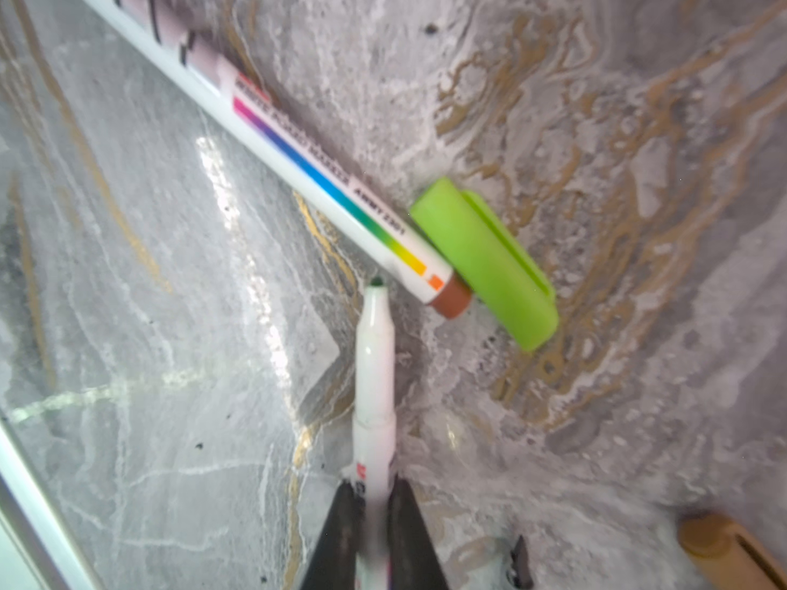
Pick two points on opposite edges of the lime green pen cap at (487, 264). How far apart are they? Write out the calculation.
True span ≈ 1.5 cm
Edge pixels: (466, 282), (516, 240)
Apparent span = sqrt((516 - 466)^2 + (282 - 240)^2) = 65 px
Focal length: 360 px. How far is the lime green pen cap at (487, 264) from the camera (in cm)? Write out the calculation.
Depth = focal length * true span / apparent span = 360 * 1.5 / 65 = 8.3 cm
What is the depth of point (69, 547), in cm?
11.9
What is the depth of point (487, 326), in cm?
9.4
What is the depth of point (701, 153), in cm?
8.2
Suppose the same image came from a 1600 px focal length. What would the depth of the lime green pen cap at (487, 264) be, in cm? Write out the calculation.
Depth = focal length * true span / apparent span = 1600 * 1.5 / 65 = 36.9 cm
